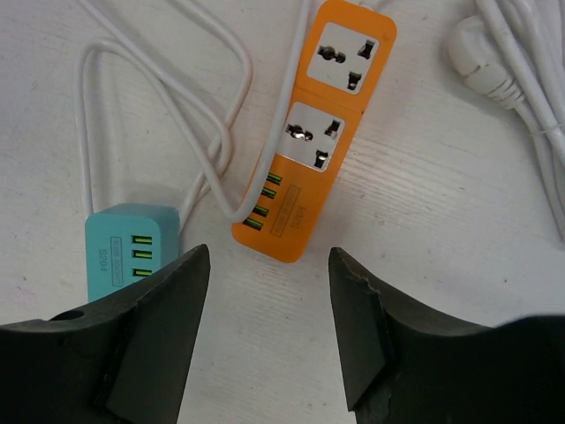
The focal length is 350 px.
### Sharing only one half of the picture, left or right, which half would mostly show the white plug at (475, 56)?
right

### Nudging the power strip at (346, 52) sideways with fingers on its right side in the camera's view: toward the gripper or away from the gripper?
toward the gripper

### To keep a tool well away from the power strip, on which side of the white plug should it wait, right or left in the image?
right

